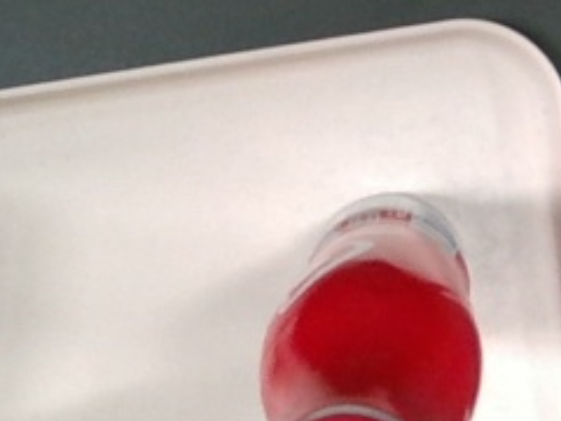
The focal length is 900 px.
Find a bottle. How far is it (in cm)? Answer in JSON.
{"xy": [370, 375], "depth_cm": 16.7}
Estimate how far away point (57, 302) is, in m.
0.32
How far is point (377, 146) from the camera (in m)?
0.31
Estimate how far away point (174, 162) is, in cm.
31.5
